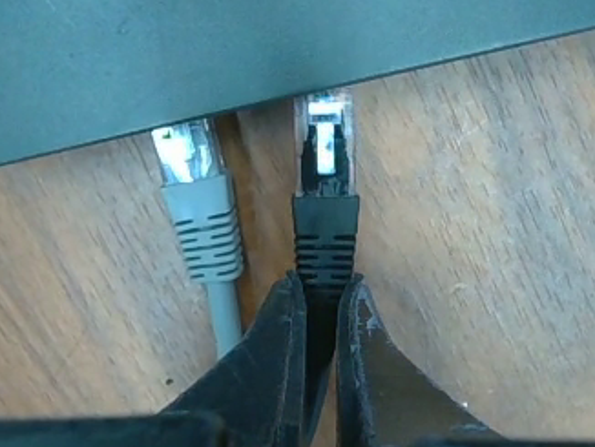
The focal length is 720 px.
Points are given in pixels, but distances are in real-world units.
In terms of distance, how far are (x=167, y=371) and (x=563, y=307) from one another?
0.303ft

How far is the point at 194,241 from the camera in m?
0.147

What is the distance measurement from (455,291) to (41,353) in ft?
0.315

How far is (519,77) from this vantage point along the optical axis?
152 millimetres

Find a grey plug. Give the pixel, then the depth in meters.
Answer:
(196,197), 0.143 meters

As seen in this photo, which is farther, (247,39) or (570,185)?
(570,185)

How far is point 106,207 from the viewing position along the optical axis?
0.160 meters

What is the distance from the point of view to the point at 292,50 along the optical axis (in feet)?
0.417

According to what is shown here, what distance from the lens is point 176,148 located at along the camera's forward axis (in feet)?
0.458

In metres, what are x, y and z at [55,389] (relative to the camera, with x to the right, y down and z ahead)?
(-0.056, 0.038, 0.169)

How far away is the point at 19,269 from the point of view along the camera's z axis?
16.3 centimetres

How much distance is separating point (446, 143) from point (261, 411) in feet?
0.291

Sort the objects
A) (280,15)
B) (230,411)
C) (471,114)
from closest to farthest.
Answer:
(230,411) → (280,15) → (471,114)

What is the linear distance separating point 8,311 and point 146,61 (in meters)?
0.073

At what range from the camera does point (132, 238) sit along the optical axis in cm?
16.1

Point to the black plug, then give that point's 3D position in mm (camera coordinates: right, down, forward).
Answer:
(325, 208), at (5, -3, 137)

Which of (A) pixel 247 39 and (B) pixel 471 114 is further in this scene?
(B) pixel 471 114

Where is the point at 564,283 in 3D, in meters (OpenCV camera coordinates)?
(0.061, 0.014, 0.161)

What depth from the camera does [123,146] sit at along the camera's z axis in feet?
0.514
